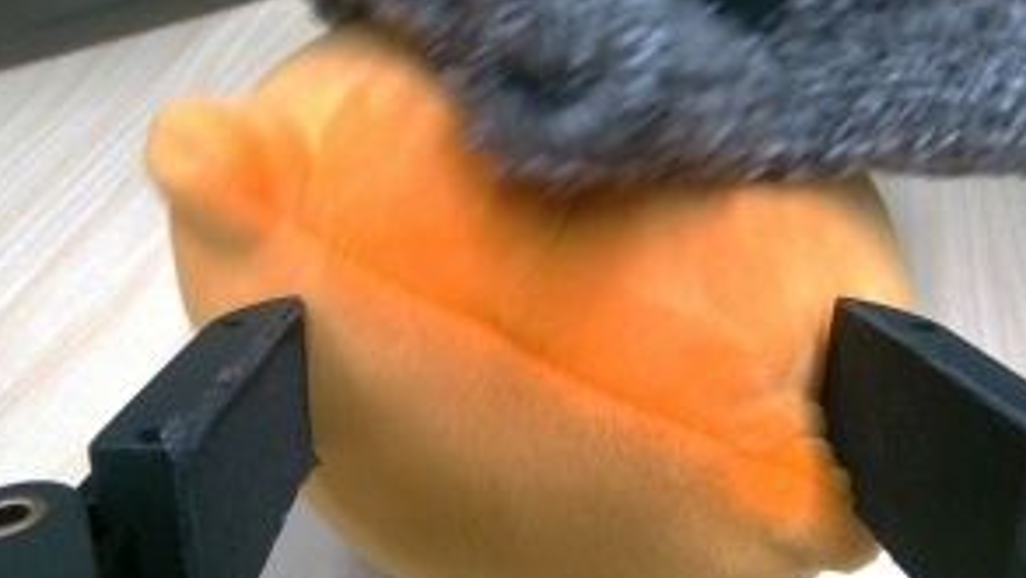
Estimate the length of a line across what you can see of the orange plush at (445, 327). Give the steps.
Actual size ≈ 8.3 cm
Endpoints: (178, 246), (824, 442)
Apparent size = √((824 − 178)² + (442 − 246)²) = 675 px
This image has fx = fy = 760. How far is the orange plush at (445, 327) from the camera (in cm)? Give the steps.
Distance from the camera = focal length × actual size / apparent size = 760 × 8.3 / 675 = 9.3 cm
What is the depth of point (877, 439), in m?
0.083
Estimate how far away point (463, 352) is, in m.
0.086
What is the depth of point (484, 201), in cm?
9.9
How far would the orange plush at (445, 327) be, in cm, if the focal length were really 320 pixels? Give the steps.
Distance from the camera = focal length × actual size / apparent size = 320 × 8.3 / 675 = 3.9 cm
